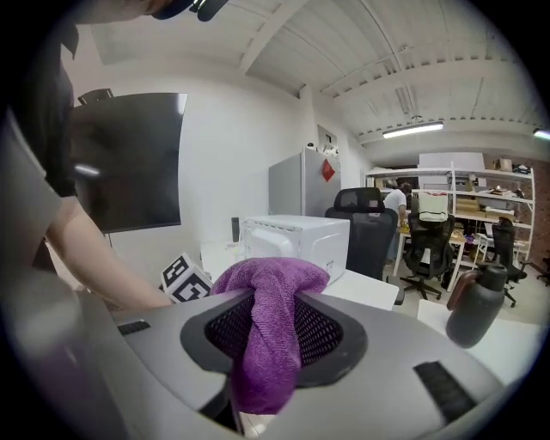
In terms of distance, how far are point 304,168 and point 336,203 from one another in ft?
1.168

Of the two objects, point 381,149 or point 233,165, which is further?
point 381,149

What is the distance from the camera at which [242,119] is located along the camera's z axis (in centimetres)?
112.7

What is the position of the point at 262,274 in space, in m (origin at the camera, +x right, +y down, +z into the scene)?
(-0.011, 0.043, 0.100)

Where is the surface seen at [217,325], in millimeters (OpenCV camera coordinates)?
(-33, 59, 58)

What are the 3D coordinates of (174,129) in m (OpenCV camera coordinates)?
(-0.496, -0.448, 0.454)

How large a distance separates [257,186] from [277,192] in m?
0.222

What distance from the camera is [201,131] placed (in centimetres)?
94.0

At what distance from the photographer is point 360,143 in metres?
2.790

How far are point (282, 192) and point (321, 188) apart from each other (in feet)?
1.163

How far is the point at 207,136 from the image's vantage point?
975mm

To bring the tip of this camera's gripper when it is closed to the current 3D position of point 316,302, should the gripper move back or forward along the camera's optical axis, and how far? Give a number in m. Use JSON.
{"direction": "back", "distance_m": 0.030}

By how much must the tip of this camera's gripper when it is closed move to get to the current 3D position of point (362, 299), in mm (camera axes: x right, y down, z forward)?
(309, 222, 258)

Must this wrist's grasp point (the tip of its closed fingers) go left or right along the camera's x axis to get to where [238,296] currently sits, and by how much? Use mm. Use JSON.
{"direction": "left", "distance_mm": 20}

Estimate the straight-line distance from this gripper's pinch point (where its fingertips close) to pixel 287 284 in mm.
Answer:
19

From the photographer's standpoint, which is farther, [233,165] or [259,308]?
[233,165]

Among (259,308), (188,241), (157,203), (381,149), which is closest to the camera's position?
(259,308)

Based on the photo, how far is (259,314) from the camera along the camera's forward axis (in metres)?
0.083

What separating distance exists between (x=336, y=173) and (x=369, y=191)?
1.403ft

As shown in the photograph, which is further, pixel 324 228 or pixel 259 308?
pixel 324 228

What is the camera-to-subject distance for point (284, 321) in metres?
0.083

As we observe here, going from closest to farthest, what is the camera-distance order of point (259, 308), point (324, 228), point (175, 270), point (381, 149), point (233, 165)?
1. point (259, 308)
2. point (175, 270)
3. point (324, 228)
4. point (233, 165)
5. point (381, 149)

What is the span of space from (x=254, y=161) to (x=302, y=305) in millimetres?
1376

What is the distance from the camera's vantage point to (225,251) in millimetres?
889

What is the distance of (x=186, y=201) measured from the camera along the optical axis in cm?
94.6

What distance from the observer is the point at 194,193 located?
0.981 metres

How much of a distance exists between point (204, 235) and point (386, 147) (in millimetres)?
4314
